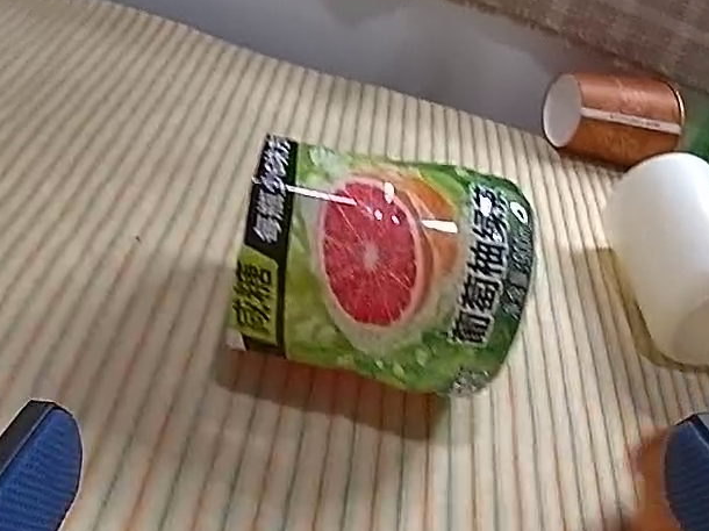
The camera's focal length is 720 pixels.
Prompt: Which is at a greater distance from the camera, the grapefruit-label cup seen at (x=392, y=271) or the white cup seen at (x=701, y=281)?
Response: the white cup

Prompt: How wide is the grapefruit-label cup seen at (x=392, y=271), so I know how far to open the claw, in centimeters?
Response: 9.2 cm

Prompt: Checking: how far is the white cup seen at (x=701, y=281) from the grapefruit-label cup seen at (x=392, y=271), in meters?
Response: 0.166 m

